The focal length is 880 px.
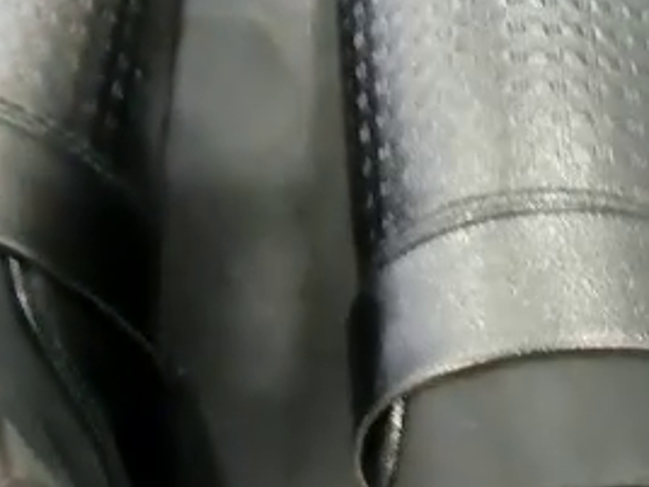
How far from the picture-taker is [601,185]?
0.121 meters

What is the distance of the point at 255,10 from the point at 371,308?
96 mm

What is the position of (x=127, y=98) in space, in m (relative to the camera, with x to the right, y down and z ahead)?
(-0.037, -0.028, 0.162)

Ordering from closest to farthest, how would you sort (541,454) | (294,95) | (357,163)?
(541,454) < (357,163) < (294,95)

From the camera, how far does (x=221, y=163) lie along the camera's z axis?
0.208m

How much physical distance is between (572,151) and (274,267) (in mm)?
101

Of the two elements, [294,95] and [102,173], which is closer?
[102,173]

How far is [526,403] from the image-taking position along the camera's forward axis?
4.23 inches

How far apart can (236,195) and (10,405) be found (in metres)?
0.096

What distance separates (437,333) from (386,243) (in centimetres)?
2.1

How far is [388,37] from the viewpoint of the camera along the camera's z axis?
14.4cm

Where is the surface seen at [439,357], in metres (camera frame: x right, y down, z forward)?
(0.015, 0.015, 0.115)

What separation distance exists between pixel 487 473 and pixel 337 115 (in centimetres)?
11.3

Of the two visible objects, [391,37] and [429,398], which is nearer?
[429,398]

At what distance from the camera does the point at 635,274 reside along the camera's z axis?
11.5 cm

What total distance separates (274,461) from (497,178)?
0.402 ft

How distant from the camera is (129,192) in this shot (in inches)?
6.25

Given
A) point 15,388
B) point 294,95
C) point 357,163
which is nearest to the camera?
point 15,388

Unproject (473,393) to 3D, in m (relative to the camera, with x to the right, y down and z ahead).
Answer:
(0.019, 0.019, 0.111)

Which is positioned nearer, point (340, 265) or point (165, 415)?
point (165, 415)

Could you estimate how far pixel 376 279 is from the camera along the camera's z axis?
129 millimetres

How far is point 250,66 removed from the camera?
0.661 ft

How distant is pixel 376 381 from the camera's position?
0.124 meters
